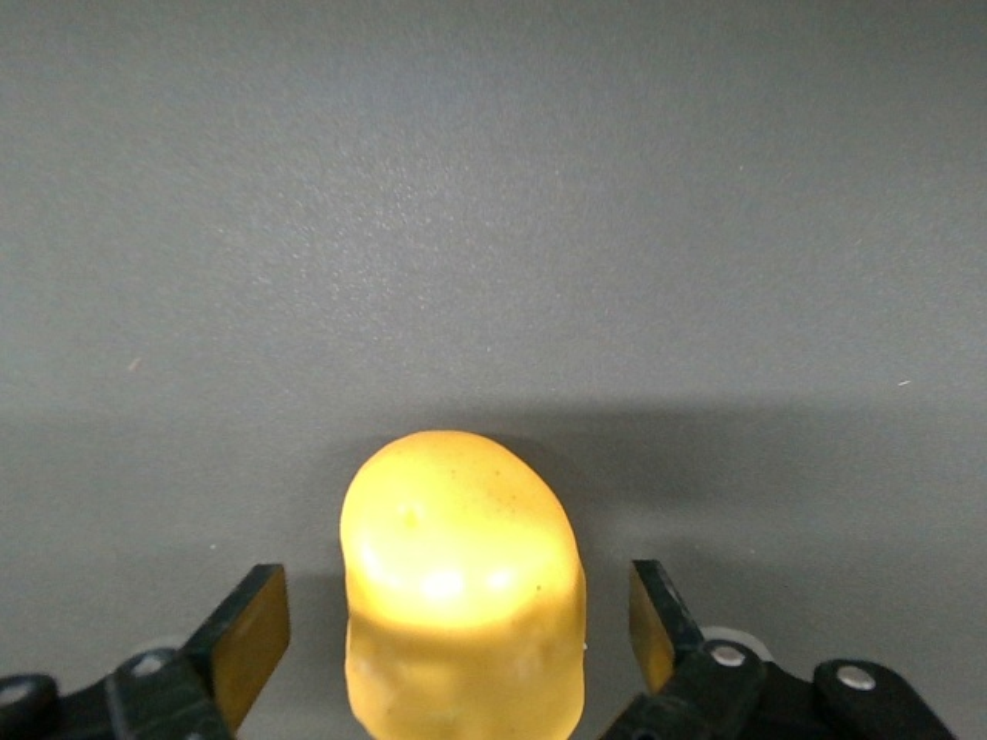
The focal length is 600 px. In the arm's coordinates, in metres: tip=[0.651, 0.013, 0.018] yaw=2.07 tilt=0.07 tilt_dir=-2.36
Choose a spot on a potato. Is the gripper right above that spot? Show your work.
Potato: pixel (460, 572)
Where the gripper would land: (460, 602)
Error right in the picture: about 0.002 m
Error up in the picture: about 0.017 m
Picture right, in the arm's axes = (cos(yaw), sin(yaw)) = (cos(2.07), sin(2.07)) = (-0.479, 0.878)
Picture up, in the arm's axes = (-sin(yaw), cos(yaw)) = (-0.878, -0.479)
Move = error right * picture right + error up * picture up = 0.002 * (-0.479, 0.878) + 0.017 * (-0.878, -0.479) = (-0.016, -0.006) m
Target = tip + move = (0.651, 0.013) + (-0.016, -0.006) = (0.635, 0.007) m
Length of the move = sqrt((-0.016)^2 + (-0.006)^2) = 0.017 m
Lined up (within 0.02 m)? 0.017 < 0.02, so yes
